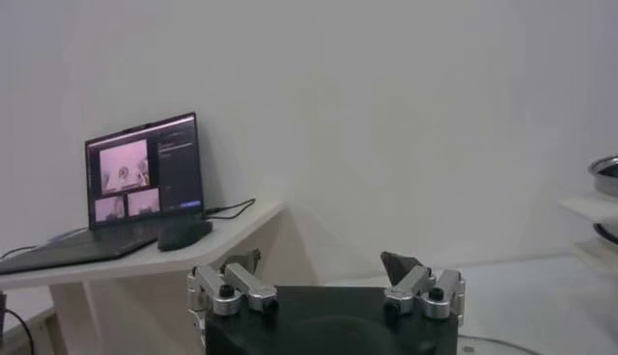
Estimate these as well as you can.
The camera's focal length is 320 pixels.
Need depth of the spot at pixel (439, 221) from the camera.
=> 68.2 centimetres
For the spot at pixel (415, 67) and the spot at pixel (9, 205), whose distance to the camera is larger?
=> the spot at pixel (9, 205)
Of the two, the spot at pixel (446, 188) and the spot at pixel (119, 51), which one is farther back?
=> the spot at pixel (119, 51)
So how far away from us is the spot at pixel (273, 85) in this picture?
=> 72.5 centimetres
